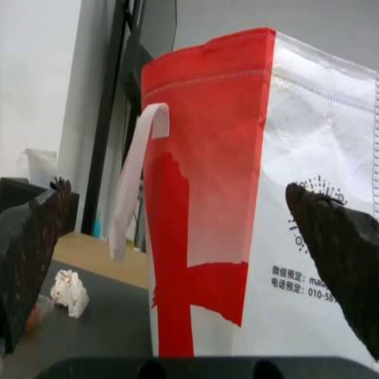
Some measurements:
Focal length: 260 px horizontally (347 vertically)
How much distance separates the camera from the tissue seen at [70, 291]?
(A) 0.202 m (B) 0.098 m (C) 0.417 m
(C) 0.417 m

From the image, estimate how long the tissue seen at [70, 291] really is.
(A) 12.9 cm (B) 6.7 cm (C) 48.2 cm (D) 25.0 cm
(B) 6.7 cm

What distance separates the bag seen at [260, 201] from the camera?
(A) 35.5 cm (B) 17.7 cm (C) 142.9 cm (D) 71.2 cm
(B) 17.7 cm

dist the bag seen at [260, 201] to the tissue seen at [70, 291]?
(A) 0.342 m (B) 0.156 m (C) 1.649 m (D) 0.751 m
(A) 0.342 m

